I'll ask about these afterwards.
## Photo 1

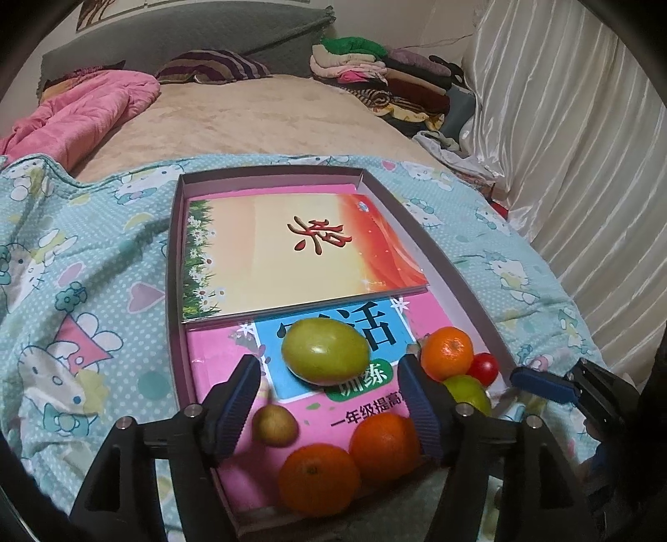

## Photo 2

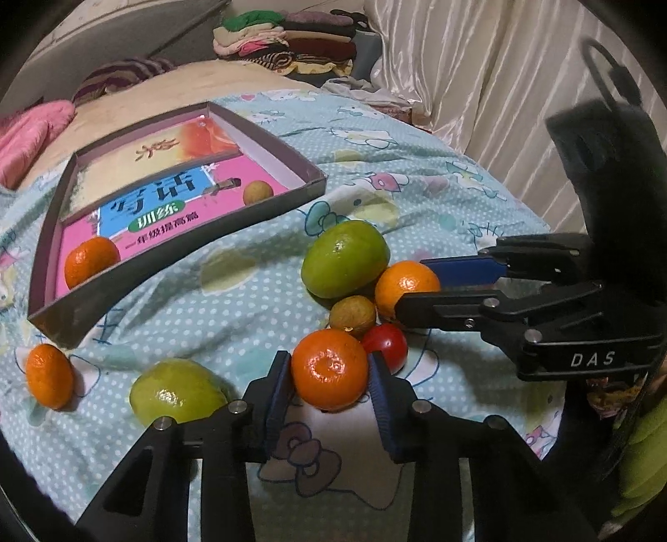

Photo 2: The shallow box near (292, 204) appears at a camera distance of 15.4 cm.
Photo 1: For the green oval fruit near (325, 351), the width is 5.0 cm.
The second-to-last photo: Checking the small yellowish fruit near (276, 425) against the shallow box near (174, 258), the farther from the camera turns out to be the shallow box.
